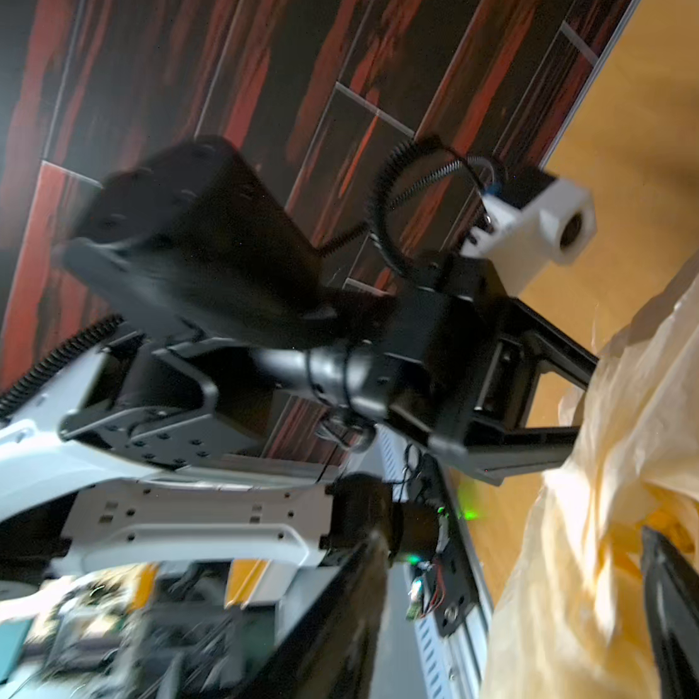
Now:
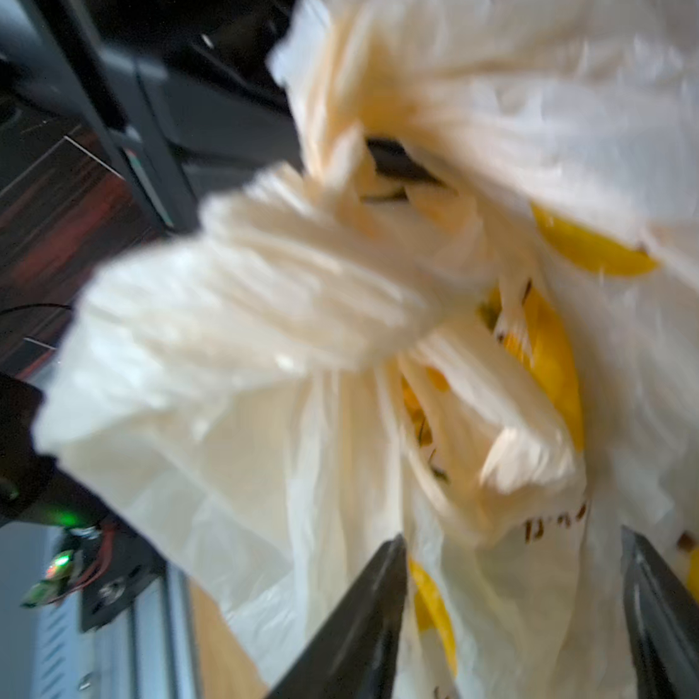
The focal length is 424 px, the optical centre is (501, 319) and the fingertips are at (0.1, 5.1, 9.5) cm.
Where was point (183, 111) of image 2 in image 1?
[479, 464]
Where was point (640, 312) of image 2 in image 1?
out of view
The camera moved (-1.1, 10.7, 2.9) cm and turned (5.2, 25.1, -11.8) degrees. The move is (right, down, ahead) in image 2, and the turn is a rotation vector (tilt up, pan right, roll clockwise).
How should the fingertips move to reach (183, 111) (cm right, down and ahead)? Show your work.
Same point in image 1: (479, 464)
Lens distortion: small
Without the rotation = (479, 464) rotated by (-5.2, -25.1, 11.8) degrees = (229, 504)
Parallax in y = 504 - 111 = 393 px
Pixels from centre = 504 - 319 = 185 px
Depth = (focal length * move down - pixels from centre * move ahead) / parallax = (424 * 10.7 - 185 * 2.9) / 393 = (4536.8 - 536.5) / 393 = 4000.3 / 393 = 10.2 cm
Right of the camera ≈ -7.7 cm
Down from the camera ≈ -4.7 cm
From the fingertips = (right, down, depth) - fingertips = (-7.7, -4.7, 10.2) - (0.1, 5.1, 9.5) = (-7.8, -9.8, 0.7) cm
If I closed now, would that point be between the fingertips? no
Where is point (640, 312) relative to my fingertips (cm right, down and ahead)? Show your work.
Same point in image 1: out of view, so can't triangulate
Depth by eye ≈ 11.6 cm
Right of the camera = (x - centre x) * depth / focal length = (640 - 501) * 11.6 / 424 = 3.8 cm
Down from the camera = (y - centre y) * depth / focal length = (312 - 319) * 11.6 / 424 = -0.2 cm
From the fingertips = (right, down, depth) - fingertips = (3.8, -0.2, 11.6) - (0.1, 5.1, 9.5) = (3.7, -5.3, 2.1) cm
If I closed now, would that point be between the fingertips? no
